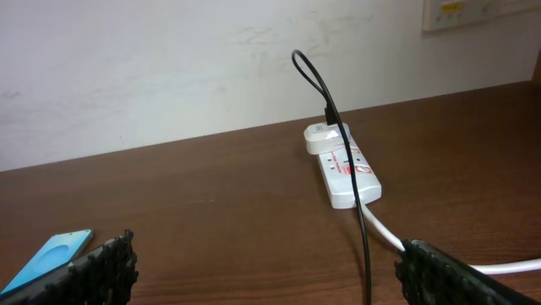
Measured sideways from the fingers, the position of the phone near (55, 253) is 288 millimeters left.
To grasp the charger near (363, 221), the jaws have to slide right.
According to the wrist camera, the phone near (55, 253) sits relative to the claw's center line at 205 millimeters down.
Right now, the socket near (347, 169) is 301 millimeters from the gripper tips.
